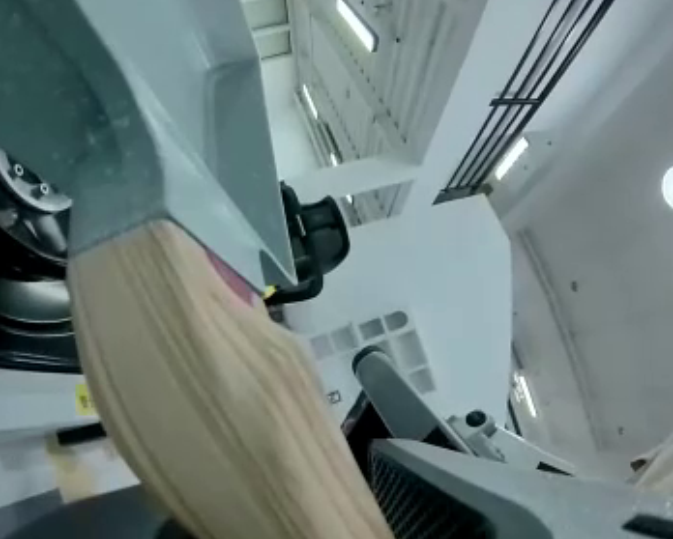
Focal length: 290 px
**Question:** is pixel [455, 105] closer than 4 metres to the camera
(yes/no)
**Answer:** Yes.

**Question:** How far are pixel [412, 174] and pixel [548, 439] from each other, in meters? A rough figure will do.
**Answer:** 5.5 metres.

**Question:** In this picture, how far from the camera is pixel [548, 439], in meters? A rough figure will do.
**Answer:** 4.1 metres.

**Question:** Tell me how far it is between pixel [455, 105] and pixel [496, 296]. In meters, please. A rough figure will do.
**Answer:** 2.3 metres.

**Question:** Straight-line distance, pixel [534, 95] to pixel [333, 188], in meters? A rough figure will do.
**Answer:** 1.7 metres.

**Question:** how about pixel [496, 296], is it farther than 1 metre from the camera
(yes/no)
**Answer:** Yes.

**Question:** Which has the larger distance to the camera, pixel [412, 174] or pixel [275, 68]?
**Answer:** Pixel [275, 68].

